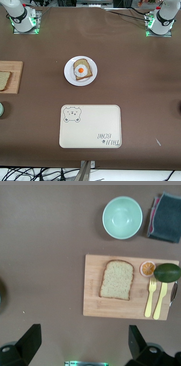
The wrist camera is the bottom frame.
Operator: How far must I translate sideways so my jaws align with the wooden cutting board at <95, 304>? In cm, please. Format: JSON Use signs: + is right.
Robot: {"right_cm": 1.2}
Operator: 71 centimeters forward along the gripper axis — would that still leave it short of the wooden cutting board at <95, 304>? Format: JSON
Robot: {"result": false}
